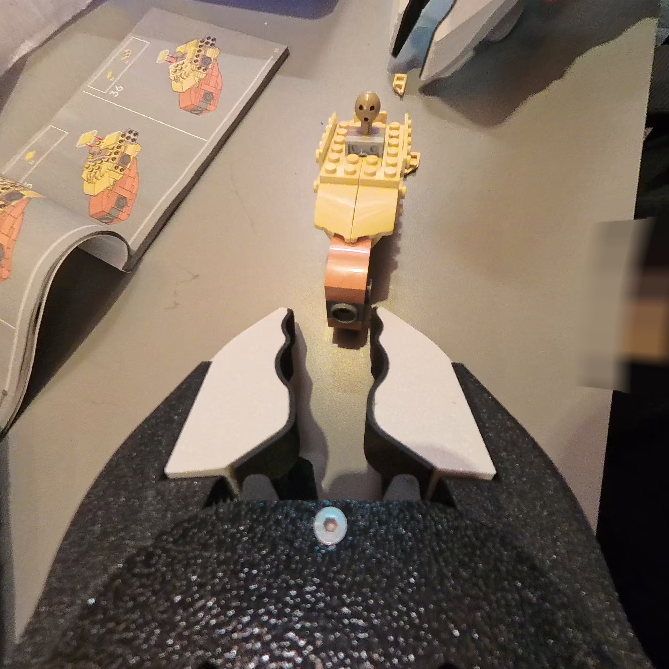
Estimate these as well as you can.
Camera-to-spot at pixel x=25, y=603 range? Answer: Depth: 12.8 cm.
Estimate the camera's range to the spot at pixel x=550, y=41. Answer: Depth: 18.9 cm.
More than 25 cm between the camera and the spot at pixel x=178, y=364? Answer: No.
is the spot at pixel x=491, y=379 behind the spot at pixel x=530, y=458 depth-wise Answer: Yes.
How far back from the lens is the spot at pixel x=63, y=15? Answer: Estimated at 22.9 cm.
What distance is the spot at pixel x=127, y=574 from the camera at? Answer: Around 4.3 cm.
